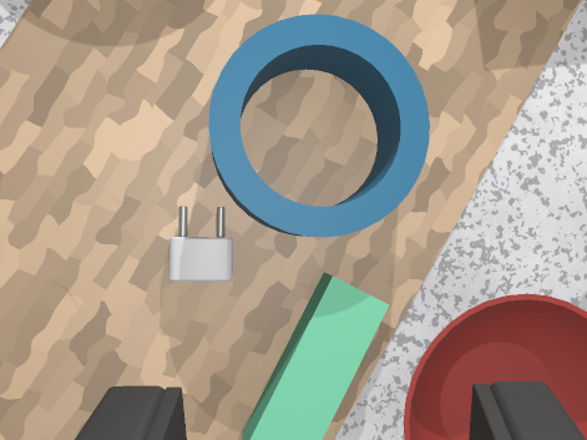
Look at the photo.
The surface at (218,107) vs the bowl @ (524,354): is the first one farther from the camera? Nope.
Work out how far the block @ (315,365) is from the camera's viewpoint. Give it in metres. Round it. 0.32m.
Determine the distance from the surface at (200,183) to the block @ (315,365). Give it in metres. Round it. 0.11m.
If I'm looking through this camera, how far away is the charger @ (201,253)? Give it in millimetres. 333mm.
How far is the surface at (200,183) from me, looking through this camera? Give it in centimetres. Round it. 35cm.
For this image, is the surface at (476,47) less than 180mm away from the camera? Nope.
